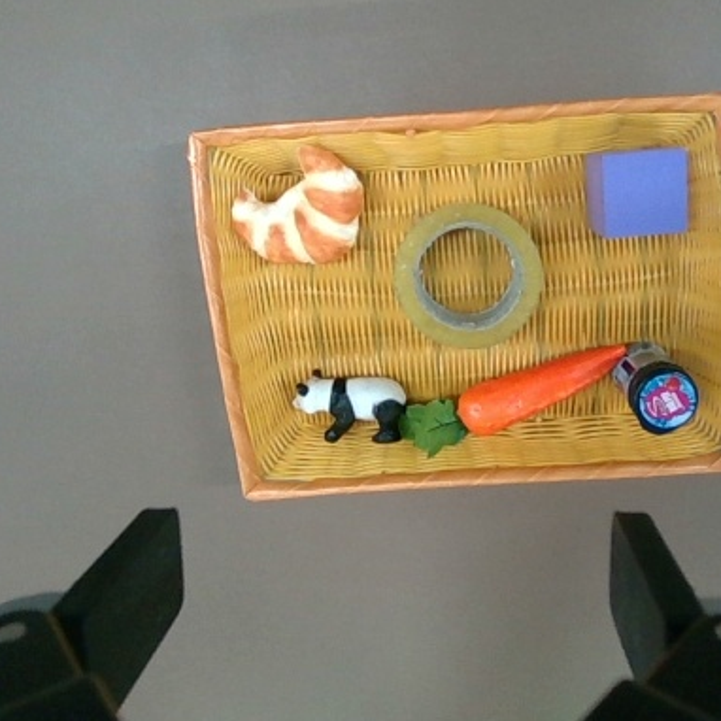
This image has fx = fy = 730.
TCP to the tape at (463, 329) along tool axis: 0.400 m
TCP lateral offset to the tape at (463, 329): right by 0.026 m
